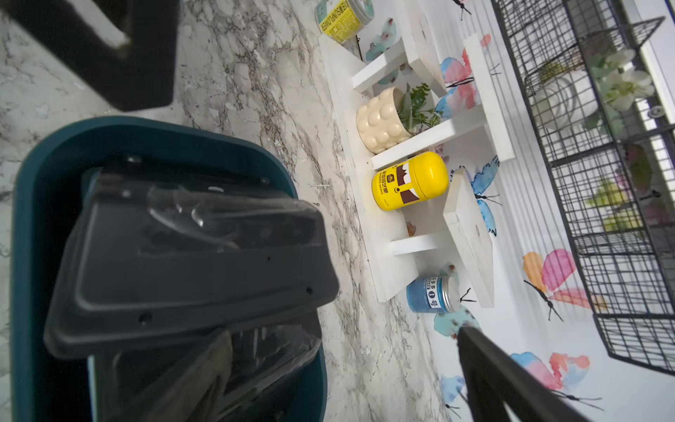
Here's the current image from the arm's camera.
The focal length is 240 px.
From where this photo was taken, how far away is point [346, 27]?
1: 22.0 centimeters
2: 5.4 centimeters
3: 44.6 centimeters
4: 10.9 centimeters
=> 3
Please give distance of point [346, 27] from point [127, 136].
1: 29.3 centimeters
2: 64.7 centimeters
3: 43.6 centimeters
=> 3
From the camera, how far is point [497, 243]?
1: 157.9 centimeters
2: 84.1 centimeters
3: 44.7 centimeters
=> 3
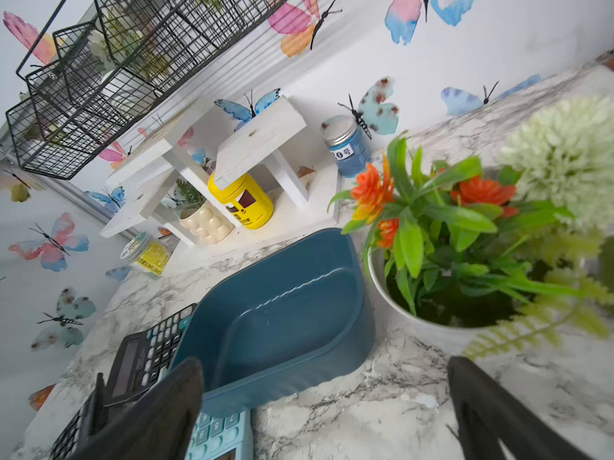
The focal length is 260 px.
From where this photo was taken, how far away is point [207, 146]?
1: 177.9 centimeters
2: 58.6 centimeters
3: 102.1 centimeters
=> 2
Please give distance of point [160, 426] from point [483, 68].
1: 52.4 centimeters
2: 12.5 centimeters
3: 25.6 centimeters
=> 1
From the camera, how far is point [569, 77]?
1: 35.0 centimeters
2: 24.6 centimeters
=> 1
